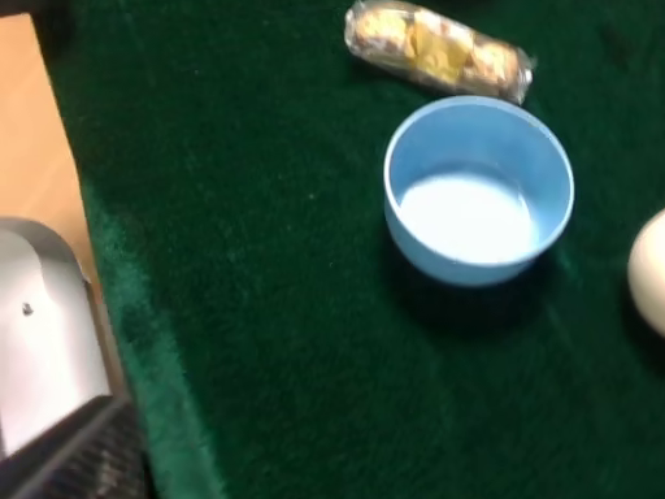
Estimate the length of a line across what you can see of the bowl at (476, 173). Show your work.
Actual span ~ 11.8 cm
Edges: (478, 96), (478, 285)
Apparent span = 285 - 96 = 189 px
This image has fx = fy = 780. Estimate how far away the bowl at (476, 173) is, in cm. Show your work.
Depth = focal length * actual span / apparent span = 780 * 11.8 / 189 = 48.7 cm
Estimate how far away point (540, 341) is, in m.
0.48
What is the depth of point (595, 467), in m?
0.45
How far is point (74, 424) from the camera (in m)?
0.10
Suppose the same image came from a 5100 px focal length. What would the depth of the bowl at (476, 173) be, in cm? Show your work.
Depth = focal length * actual span / apparent span = 5100 * 11.8 / 189 = 318.4 cm
